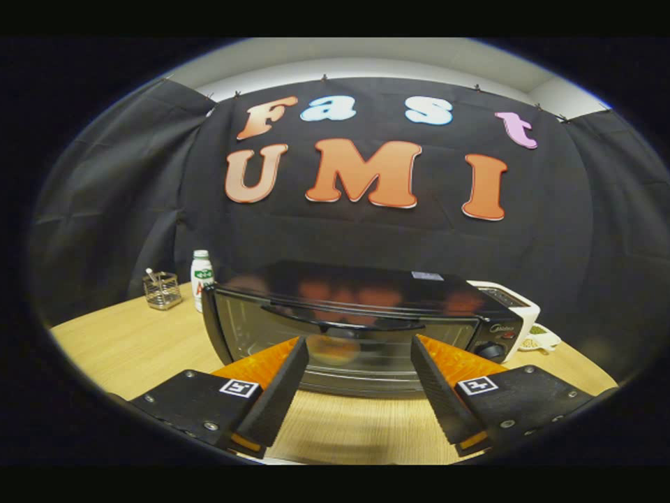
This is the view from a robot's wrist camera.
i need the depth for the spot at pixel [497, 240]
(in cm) About 58.9 cm
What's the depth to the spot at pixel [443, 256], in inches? About 25.0 in
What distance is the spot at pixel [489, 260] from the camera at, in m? About 0.603 m
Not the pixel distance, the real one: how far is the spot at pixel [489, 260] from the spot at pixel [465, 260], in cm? About 9.0 cm
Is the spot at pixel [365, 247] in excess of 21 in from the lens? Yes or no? Yes
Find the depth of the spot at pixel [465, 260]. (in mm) About 621 mm
